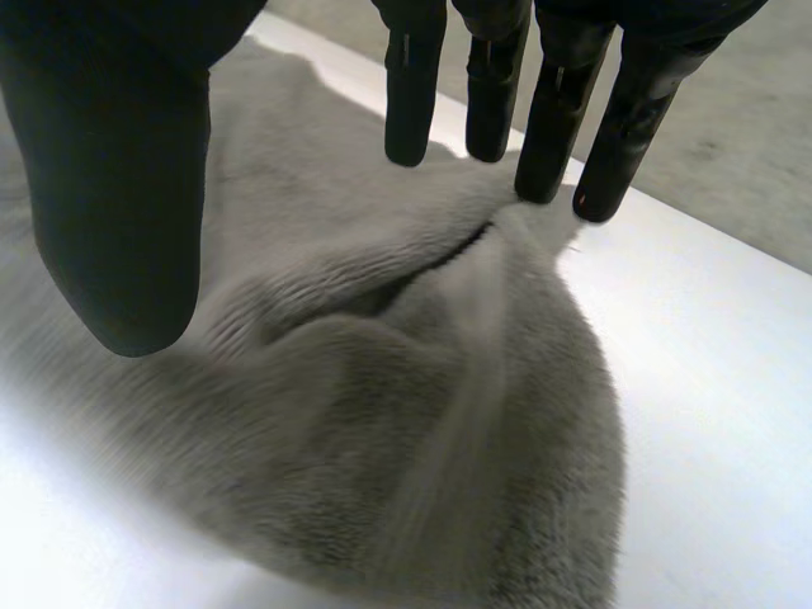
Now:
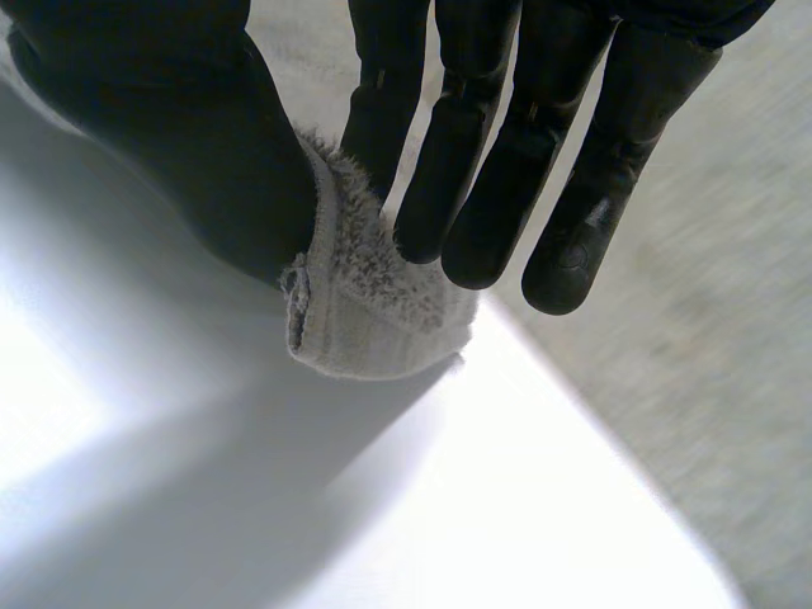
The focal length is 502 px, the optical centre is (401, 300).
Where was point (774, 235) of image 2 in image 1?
out of view
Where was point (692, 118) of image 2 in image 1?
out of view
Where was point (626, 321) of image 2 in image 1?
out of view
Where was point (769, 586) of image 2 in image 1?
out of view
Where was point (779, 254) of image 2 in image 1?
out of view
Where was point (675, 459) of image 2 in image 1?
out of view
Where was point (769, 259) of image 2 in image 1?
out of view
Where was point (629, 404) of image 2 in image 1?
out of view
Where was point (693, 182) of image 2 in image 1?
out of view
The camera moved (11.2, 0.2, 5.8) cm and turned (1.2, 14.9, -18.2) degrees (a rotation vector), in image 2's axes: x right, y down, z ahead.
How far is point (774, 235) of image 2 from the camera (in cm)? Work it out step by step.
In image 1: out of view, so can't triangulate
Depth by eye ≈ 46.1 cm
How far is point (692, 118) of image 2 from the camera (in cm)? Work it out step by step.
In image 1: out of view, so can't triangulate
Depth by eye ≈ 48.0 cm
